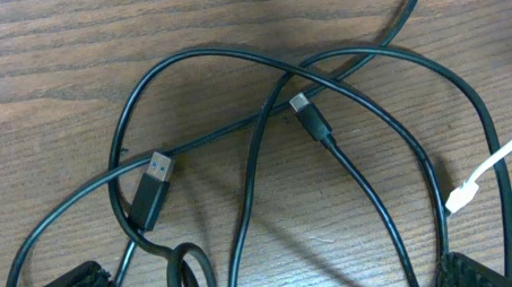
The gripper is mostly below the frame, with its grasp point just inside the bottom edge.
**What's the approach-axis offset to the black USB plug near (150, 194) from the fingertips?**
8.4cm

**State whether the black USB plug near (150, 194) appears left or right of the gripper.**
Left

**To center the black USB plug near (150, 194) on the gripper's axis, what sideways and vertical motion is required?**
Left by 5.9cm, down by 2.8cm

